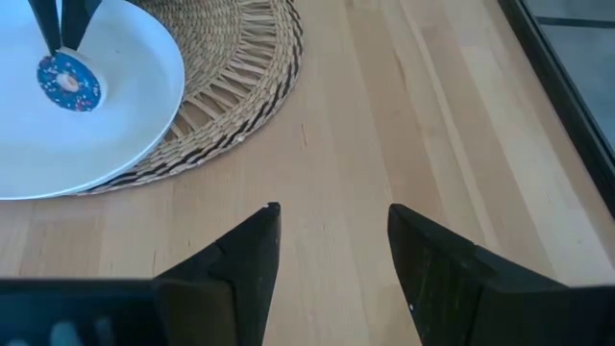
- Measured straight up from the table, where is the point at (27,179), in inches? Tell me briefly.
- Relative to the table, the height of the point at (27,179) is 0.9 inches.
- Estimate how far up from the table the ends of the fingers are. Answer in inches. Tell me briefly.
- To bring its tips level with the table, the hand must descend 5.8 inches.
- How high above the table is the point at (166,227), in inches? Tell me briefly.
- Relative to the table, the height of the point at (166,227) is 0.0 inches.
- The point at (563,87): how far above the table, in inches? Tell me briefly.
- Measured up from the table, the point at (563,87) is at 0.6 inches.
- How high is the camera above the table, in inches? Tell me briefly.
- The camera is 9.9 inches above the table.
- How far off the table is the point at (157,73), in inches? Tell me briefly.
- The point at (157,73) is 0.7 inches above the table.
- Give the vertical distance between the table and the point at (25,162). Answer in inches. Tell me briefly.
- Relative to the table, the height of the point at (25,162) is 0.6 inches.
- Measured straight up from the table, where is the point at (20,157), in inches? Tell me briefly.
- Measured up from the table, the point at (20,157) is at 0.6 inches.
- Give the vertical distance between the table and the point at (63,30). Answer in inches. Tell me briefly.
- The point at (63,30) is 2.6 inches above the table.
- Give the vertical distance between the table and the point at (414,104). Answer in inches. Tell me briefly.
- Measured up from the table, the point at (414,104) is at 0.0 inches.
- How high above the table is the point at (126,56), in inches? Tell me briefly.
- Relative to the table, the height of the point at (126,56) is 0.6 inches.
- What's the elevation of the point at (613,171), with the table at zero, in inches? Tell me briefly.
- Relative to the table, the height of the point at (613,171) is 0.7 inches.
